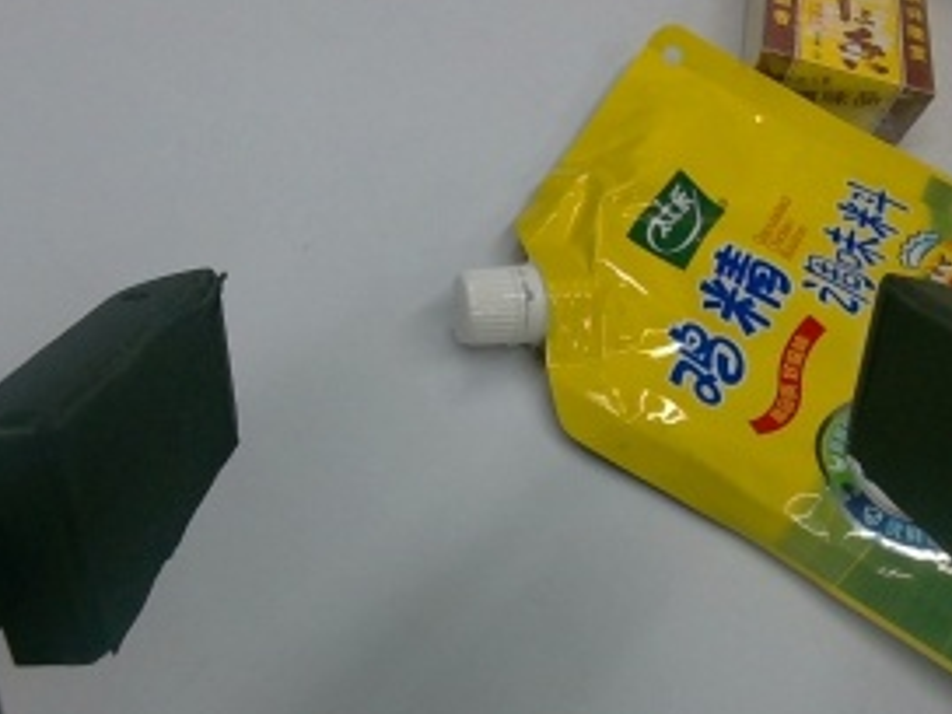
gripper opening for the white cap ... 0.9 in
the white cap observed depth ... 7.5 in
